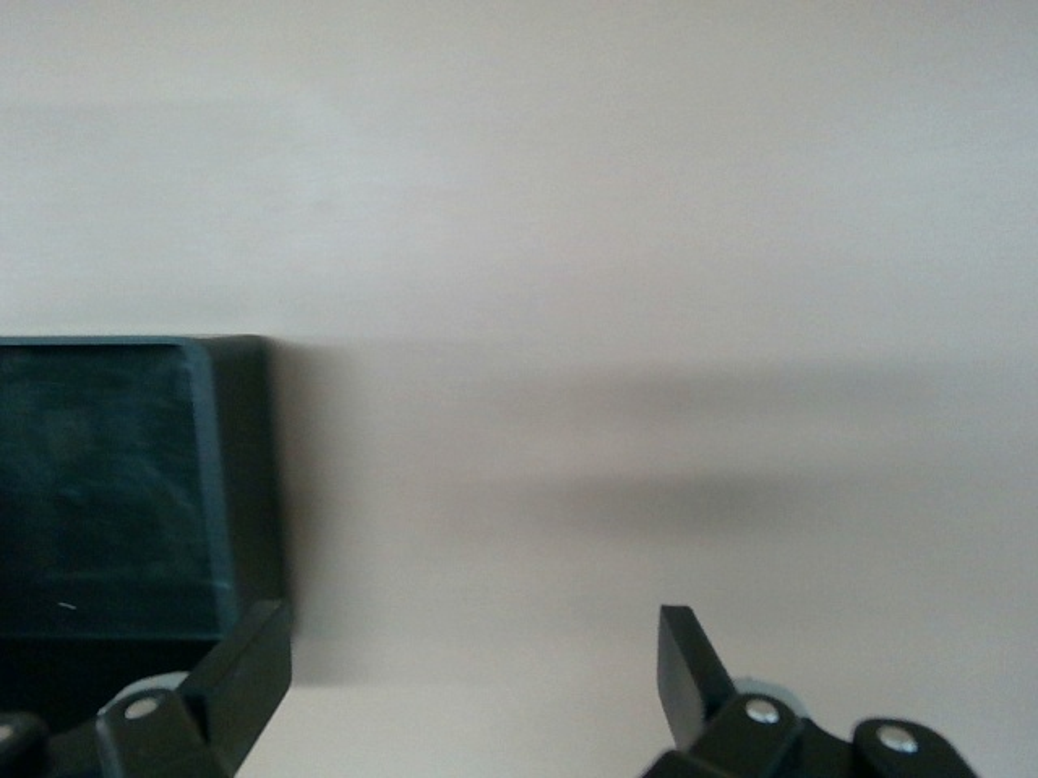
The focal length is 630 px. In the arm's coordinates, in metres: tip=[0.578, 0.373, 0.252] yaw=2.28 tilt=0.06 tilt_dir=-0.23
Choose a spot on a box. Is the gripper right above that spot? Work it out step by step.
Box: at (244, 470)
Spot straight below the gripper: (523, 420)
Gap right in the image ≈ -0.170 m
Gap up in the image ≈ -0.021 m
Image right, in the arm's axes = (cos(yaw), sin(yaw)) = (cos(2.28), sin(2.28)) = (-0.651, 0.759)
Image up, in the arm's axes = (-sin(yaw), cos(yaw)) = (-0.759, -0.651)
Move = gap right × image right + gap up × image up = -0.170 × (-0.651, 0.759) + (-0.021) × (-0.759, -0.651) = (0.127, -0.115) m
Goal = tip + move = (0.578, 0.373) + (0.127, -0.115) = (0.705, 0.258) m
Length of the move = √(0.127² + (-0.115)²) = 0.171 m
Lined up (within 0.02 m)? 0.171 ≥ 0.02, so no
